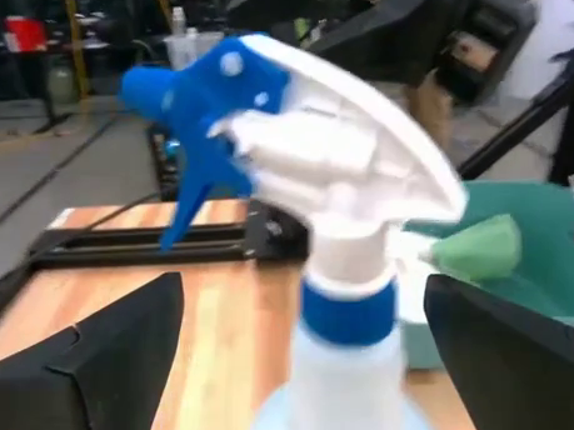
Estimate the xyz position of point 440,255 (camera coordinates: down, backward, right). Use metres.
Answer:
(0.043, -0.428, 0.160)

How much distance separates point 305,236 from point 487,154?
0.248 metres

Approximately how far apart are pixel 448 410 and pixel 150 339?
35.4cm

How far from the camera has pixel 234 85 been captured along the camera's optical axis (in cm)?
11.0

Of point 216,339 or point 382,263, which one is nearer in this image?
point 382,263

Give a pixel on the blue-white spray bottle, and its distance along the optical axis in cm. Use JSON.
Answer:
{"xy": [352, 243], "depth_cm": 11.2}

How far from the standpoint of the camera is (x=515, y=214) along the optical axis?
0.472 meters

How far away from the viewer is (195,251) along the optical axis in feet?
1.854

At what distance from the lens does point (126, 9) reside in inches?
142.75

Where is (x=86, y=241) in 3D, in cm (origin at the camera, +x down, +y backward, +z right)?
(4.0, -59.5, -30.1)

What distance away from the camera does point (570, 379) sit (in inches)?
2.47

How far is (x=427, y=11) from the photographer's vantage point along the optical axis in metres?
0.197

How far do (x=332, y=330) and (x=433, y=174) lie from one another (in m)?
0.055

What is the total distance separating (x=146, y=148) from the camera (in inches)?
133.45

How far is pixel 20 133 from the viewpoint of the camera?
12.848 ft

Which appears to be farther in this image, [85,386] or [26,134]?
[26,134]

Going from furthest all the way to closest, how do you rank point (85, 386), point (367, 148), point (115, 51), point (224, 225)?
point (115, 51), point (224, 225), point (367, 148), point (85, 386)

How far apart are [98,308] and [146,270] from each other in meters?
0.084
